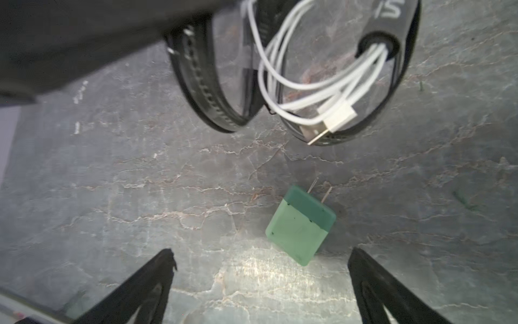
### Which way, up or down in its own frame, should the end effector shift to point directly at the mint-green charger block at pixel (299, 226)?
down

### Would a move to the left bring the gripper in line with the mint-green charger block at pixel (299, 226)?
no

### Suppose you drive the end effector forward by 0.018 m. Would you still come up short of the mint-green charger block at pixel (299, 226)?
yes

